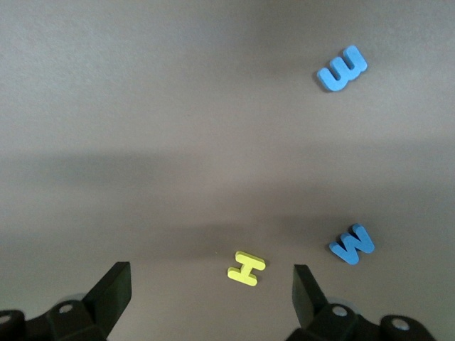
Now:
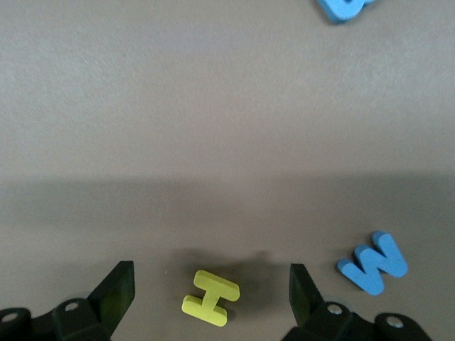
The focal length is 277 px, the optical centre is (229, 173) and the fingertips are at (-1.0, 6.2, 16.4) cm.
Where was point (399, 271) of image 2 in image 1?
[369, 249]
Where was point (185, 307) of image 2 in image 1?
[230, 274]
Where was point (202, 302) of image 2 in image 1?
[241, 271]
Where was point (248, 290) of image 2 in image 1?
[270, 262]
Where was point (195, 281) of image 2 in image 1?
[236, 258]
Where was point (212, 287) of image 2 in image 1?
[247, 261]
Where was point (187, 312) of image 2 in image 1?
[231, 277]
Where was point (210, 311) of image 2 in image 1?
[246, 276]
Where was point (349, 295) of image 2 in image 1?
[336, 265]
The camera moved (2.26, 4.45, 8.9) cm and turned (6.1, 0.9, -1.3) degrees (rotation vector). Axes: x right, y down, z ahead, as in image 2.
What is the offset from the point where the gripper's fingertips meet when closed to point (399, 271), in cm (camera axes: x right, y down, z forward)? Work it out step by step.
In image 1: (369, 249)
Lens distortion: small
Without the rotation = (369, 249) rotated by (-6.1, -0.9, 1.3) degrees = (366, 284)
Parallax in x = 366 - 399 = -33 px
Pixels from centre = 366 - 229 = 137 px
Depth = (focal length * move right - pixels from centre * move ahead) / parallax = (277 * 2.26 - 137 * 8.9) / (-33) = (626.02 - 1219.3) / (-33) = -593.28 / (-33) = 18.0 cm
Right of the camera ≈ 11.2 cm
Down from the camera ≈ 6.4 cm
From the fingertips = (right, down, depth) - fingertips = (11.2, 6.4, 18.0) - (-1.0, 6.2, 16.4) = (12.2, 0.2, 1.6) cm
Between the fingers? no
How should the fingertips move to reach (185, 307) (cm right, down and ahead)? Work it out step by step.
In image 1: (230, 274)
Lens distortion: small
Without the rotation = (230, 274) rotated by (-6.1, -0.9, 1.3) degrees = (223, 309)
Parallax in x = 223 - 185 = 38 px
Pixels from centre = 223 - 229 = -6 px
Depth = (focal length * move right - pixels from centre * move ahead) / parallax = (277 * 2.26 - (-6) * 8.9) / 38 = (626.02 - (-53.4)) / 38 = 679.42 / 38 = 17.9 cm
Right of the camera = (x - centre x) * depth / focal length = (185 - 229) * 17.9 / 277 = -2.8 cm
Down from the camera = (y - centre y) * depth / focal length = (307 - 173) * 17.9 / 277 = 8.7 cm
From the fingertips = (right, down, depth) - fingertips = (-2.8, 8.7, 17.9) - (-1.0, 6.2, 16.4) = (-1.8, 2.5, 1.5) cm
Between the fingers? no
